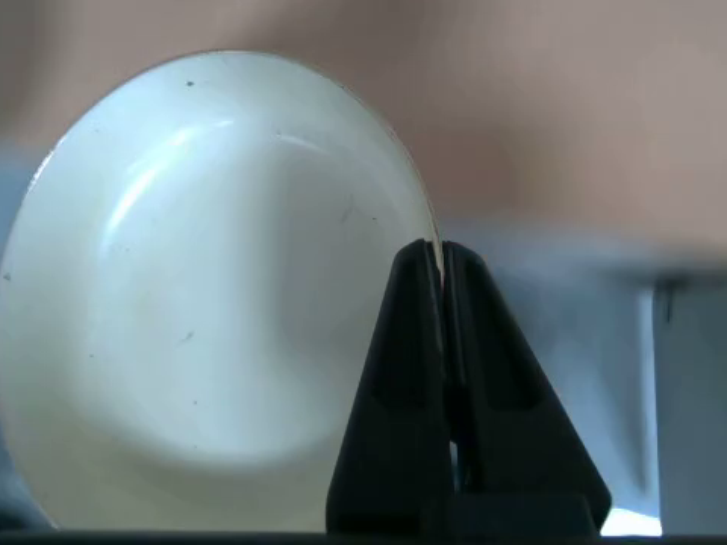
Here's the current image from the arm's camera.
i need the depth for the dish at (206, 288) Approximately 0.188 m.
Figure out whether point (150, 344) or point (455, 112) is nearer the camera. Looks like point (150, 344).
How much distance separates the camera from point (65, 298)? Estimated at 0.193 m.
